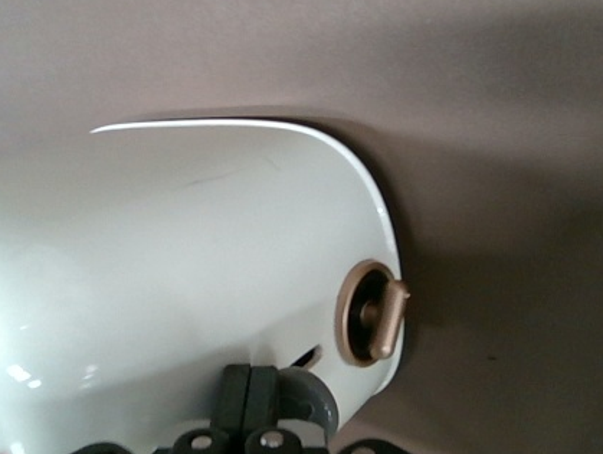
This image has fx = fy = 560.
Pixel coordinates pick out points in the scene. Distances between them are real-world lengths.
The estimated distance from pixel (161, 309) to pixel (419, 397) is 16 cm.
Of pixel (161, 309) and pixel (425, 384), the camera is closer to pixel (161, 309).
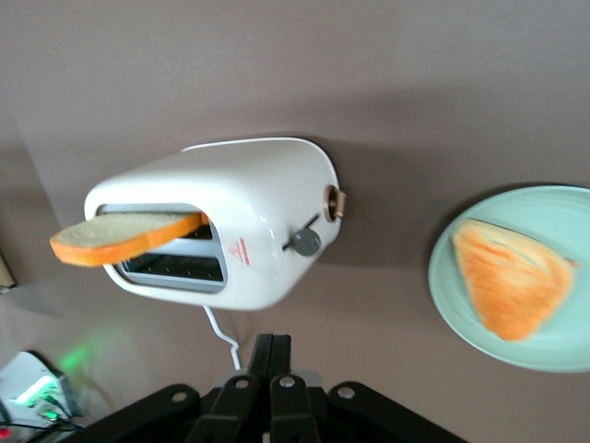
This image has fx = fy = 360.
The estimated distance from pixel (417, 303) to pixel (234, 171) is 27 cm.
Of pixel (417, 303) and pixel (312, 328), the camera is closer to pixel (417, 303).
